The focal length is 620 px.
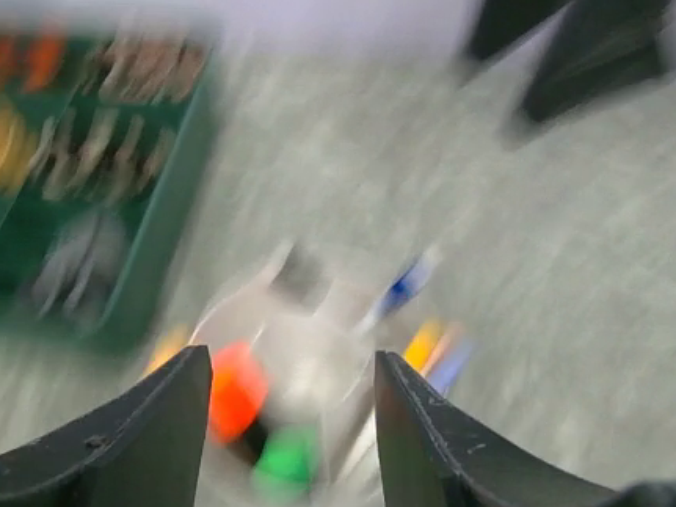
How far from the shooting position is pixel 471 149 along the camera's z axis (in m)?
0.568

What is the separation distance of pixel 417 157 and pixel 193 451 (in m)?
0.466

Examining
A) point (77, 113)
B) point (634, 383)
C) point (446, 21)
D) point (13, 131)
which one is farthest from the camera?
point (446, 21)

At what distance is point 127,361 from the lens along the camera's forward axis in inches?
17.59

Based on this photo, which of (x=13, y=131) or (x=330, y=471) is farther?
(x=13, y=131)

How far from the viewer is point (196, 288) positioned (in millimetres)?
483

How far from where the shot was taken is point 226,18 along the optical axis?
0.681 metres

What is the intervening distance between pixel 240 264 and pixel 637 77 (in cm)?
31.0

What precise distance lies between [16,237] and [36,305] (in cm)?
9.3

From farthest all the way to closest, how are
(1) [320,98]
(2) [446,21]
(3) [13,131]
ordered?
1. (2) [446,21]
2. (1) [320,98]
3. (3) [13,131]

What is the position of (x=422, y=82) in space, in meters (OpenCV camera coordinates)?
(0.083, -0.169, 0.621)

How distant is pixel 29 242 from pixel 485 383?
361mm

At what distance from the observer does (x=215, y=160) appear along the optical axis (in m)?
0.560

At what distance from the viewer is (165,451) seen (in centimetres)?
10.3

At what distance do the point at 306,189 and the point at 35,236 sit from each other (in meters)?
0.225

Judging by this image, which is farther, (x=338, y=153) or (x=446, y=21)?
(x=446, y=21)

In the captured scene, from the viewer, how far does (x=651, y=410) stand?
0.428 meters

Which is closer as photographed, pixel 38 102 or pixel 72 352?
pixel 72 352

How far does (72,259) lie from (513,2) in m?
0.319

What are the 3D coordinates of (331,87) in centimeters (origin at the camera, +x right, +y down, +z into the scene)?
(-0.7, -16.4, 61.6)

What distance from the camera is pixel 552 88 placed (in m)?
0.303

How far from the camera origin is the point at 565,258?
501 mm

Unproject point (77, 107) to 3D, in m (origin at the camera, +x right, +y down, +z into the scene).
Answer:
(-0.228, -0.128, 0.536)
